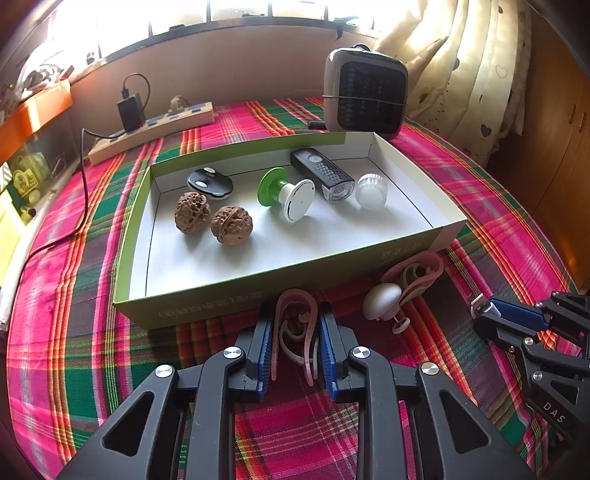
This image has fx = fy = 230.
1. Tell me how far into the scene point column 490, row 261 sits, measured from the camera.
15.8 centimetres
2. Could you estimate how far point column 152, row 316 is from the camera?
10.2 centimetres
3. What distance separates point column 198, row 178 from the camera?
17.3 centimetres
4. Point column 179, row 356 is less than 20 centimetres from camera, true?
yes
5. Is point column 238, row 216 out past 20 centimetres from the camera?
no
